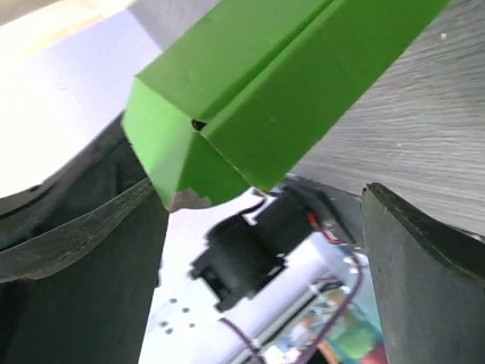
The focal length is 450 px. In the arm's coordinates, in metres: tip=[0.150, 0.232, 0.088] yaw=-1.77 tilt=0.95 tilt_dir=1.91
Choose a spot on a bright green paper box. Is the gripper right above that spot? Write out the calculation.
Bright green paper box: pixel (237, 101)
Going straight down, the gripper lands at: (422, 59)
Error right in the picture ≈ -0.016 m
Error up in the picture ≈ 0.044 m, ignoring height (the point only appears below the landing spot because of the viewpoint)
Picture right, in the arm's axes = (cos(yaw), sin(yaw)) = (cos(-1.77), sin(-1.77)) = (-0.198, -0.980)
Picture up, in the arm's axes = (-sin(yaw), cos(yaw)) = (0.980, -0.198)
Move = error right × picture right + error up × picture up = -0.016 × (-0.198, -0.980) + 0.044 × (0.980, -0.198) = (0.046, 0.007) m
Goal = tip + move = (0.150, 0.232) + (0.046, 0.007) = (0.196, 0.239) m
Distance to move = √(0.046² + 0.007²) = 0.047 m
Lined up (within 0.02 m)? 0.047 ≥ 0.02, so no
